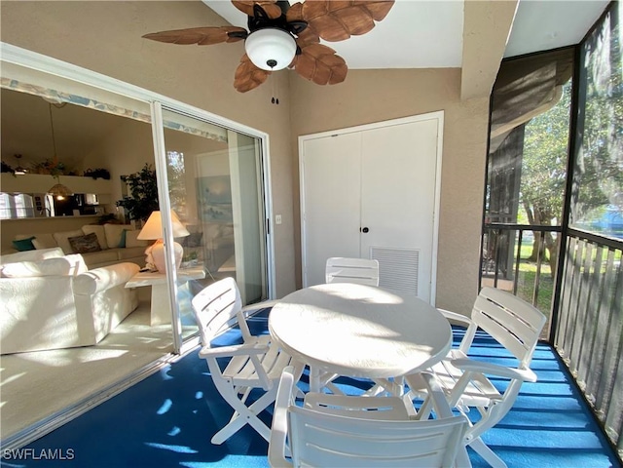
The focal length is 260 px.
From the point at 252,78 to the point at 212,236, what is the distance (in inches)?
67.9

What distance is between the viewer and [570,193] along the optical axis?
7.17 feet

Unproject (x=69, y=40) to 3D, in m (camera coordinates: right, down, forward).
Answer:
(-1.43, -1.14, 1.51)

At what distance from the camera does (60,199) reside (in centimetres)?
531

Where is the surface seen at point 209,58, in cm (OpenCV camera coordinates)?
(-94, -162, 236)

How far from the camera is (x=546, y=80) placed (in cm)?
228

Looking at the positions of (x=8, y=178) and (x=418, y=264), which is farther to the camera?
(x=8, y=178)

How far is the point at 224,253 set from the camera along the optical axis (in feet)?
9.50

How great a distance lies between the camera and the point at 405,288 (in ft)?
9.62

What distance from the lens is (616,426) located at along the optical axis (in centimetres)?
144

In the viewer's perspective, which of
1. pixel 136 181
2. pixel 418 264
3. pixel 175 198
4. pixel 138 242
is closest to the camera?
pixel 175 198

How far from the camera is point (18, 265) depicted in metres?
2.17

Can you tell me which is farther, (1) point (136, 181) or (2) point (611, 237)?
(1) point (136, 181)

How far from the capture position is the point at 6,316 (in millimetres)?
2141

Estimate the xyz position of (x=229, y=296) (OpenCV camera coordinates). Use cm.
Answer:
(-55, 42, 171)

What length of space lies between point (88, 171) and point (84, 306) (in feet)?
15.5

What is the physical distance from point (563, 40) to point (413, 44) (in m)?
1.17

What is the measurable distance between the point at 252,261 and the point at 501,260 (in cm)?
272

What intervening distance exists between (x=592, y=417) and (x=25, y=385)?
385cm

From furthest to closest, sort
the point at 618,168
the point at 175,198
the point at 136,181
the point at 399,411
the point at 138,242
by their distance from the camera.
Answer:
the point at 138,242, the point at 136,181, the point at 175,198, the point at 618,168, the point at 399,411

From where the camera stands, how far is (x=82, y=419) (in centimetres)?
161

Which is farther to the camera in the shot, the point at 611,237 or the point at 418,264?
the point at 418,264

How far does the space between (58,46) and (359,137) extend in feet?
8.22
